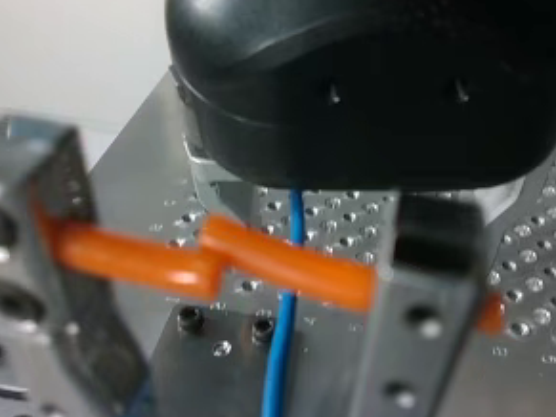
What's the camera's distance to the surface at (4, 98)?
Approximately 159.8 centimeters.
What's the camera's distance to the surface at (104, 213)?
Approximately 29.6 centimeters.
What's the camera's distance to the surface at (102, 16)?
Approximately 139.6 centimeters.
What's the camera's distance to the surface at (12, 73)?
Approximately 154.3 centimeters.
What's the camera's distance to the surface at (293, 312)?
Approximately 24.3 centimeters.
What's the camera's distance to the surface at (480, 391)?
Approximately 22.1 centimeters.
